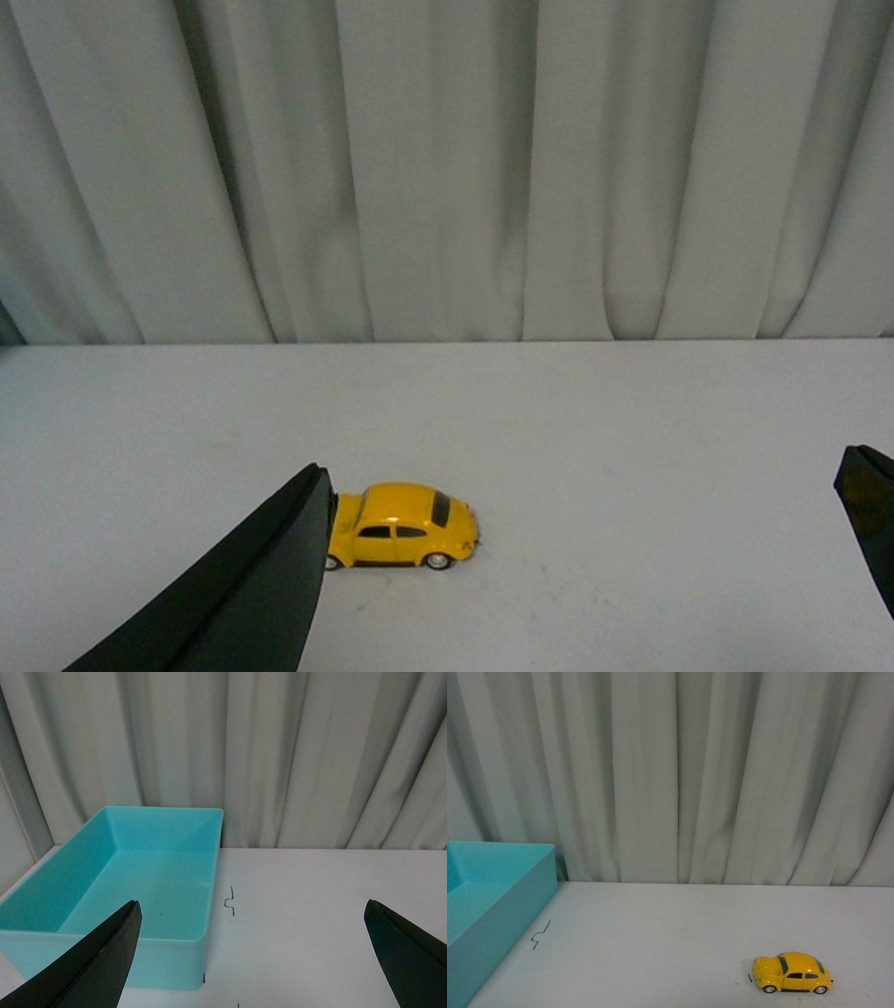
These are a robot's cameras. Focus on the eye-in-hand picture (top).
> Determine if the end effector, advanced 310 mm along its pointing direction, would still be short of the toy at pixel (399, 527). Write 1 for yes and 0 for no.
0
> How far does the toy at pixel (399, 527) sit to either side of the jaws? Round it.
Something like 7 cm left.
